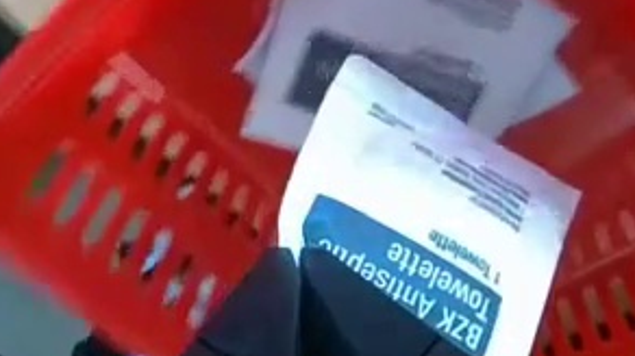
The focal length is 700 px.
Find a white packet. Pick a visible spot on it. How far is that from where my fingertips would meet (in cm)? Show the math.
Where the fingertips would meet: at (306, 276), depth ≈ 10.9 cm
White packet: at (401, 1), depth ≈ 13.1 cm
Ahead = object depth − fingertip depth = 13.1 − 10.9 = 2.2 cm
Right of the fingertips ≈ 2.0 cm
Down from the fingertips ≈ -4.8 cm
Distance = √(ahead² + right² + down²) = √(2.2² + 2.0² + (-4.8)²) = 5.6 cm
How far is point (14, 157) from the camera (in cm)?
12.1
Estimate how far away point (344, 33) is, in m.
0.14
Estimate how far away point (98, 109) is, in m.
0.14
